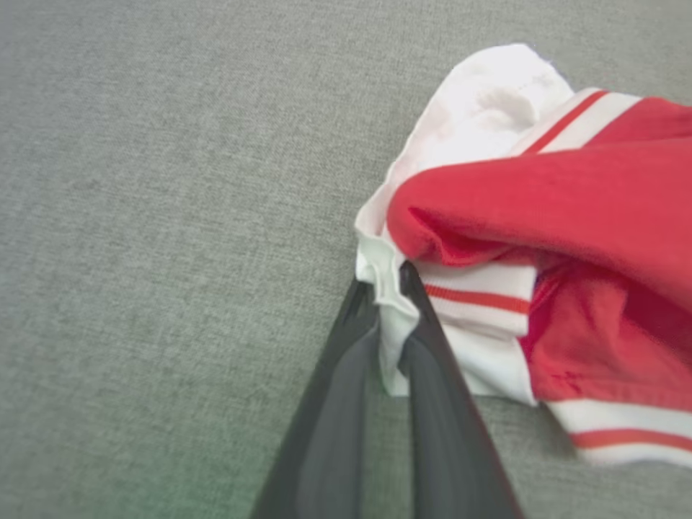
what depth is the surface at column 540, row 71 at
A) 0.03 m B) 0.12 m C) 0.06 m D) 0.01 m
B) 0.12 m
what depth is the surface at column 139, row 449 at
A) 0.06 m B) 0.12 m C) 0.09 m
C) 0.09 m
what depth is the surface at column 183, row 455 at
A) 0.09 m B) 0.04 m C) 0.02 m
A) 0.09 m
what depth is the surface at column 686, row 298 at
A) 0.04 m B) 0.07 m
B) 0.07 m
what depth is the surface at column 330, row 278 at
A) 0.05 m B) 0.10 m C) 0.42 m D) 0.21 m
B) 0.10 m
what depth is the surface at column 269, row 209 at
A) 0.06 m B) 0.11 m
B) 0.11 m
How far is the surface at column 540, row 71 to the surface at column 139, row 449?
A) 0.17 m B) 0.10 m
A) 0.17 m
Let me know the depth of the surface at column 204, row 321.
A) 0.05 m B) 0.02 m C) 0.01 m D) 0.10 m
D) 0.10 m
